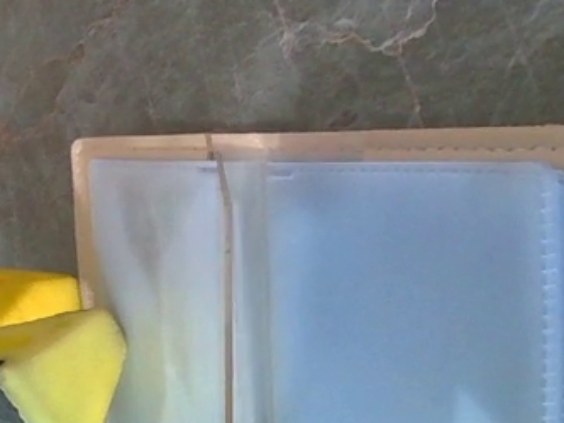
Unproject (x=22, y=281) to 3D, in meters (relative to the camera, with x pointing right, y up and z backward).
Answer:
(-0.078, -0.021, -0.194)

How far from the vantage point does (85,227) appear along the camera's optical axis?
0.18 m

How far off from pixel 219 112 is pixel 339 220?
0.05m

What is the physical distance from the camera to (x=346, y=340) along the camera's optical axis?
11.7 centimetres

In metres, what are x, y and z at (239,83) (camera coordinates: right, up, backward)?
(-0.009, 0.028, -0.145)

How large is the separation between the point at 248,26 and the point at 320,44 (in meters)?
0.02

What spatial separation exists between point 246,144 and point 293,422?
57 millimetres

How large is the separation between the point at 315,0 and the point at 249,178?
3.6 cm

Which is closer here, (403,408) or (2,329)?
(403,408)

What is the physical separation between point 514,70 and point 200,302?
8.1 centimetres

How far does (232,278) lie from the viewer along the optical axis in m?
0.14

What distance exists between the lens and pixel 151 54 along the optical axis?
16.8cm

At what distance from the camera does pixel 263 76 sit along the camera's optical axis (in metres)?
0.14

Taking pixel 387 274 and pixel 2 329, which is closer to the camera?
pixel 387 274

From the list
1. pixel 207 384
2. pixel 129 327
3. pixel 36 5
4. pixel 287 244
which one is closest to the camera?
pixel 287 244

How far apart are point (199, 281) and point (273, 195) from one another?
0.03m

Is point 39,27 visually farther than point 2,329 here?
Yes

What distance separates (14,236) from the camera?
242mm

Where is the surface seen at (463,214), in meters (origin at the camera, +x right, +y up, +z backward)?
(0.026, 0.000, -0.099)

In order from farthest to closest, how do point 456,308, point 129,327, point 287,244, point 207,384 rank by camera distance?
1. point 129,327
2. point 207,384
3. point 287,244
4. point 456,308

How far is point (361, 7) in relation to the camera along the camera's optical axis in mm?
120

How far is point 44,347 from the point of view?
0.479 feet

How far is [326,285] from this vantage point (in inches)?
4.71
